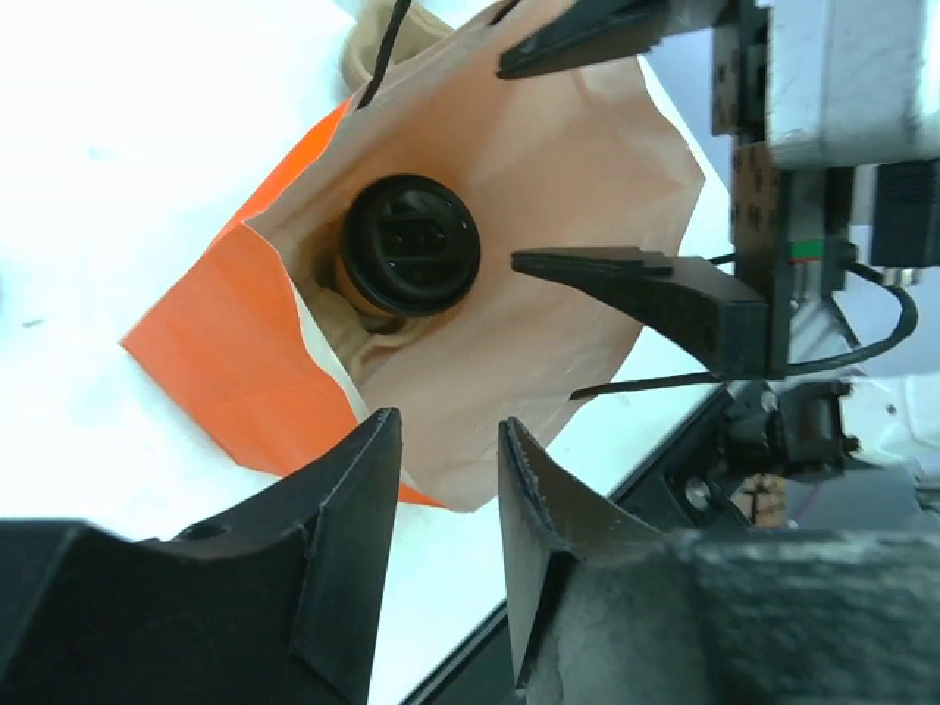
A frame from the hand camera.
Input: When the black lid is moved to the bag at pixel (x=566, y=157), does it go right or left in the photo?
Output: right
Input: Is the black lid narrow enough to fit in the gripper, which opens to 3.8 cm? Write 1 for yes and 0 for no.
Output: 0
